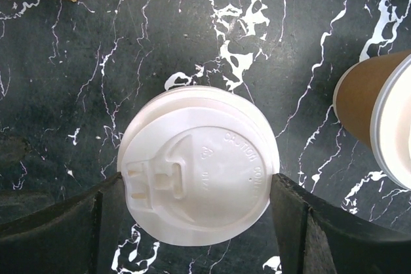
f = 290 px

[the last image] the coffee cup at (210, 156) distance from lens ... 14 centimeters
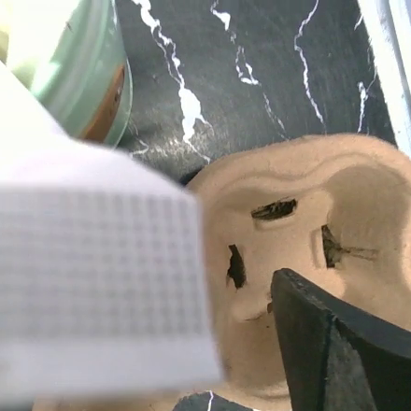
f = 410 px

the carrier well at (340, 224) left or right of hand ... Right
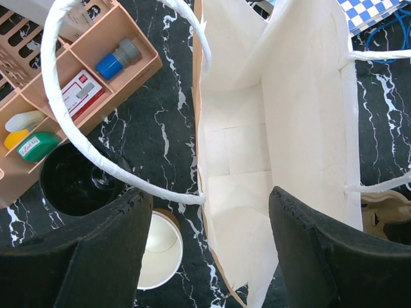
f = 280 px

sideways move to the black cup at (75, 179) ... 18 centimeters to the left
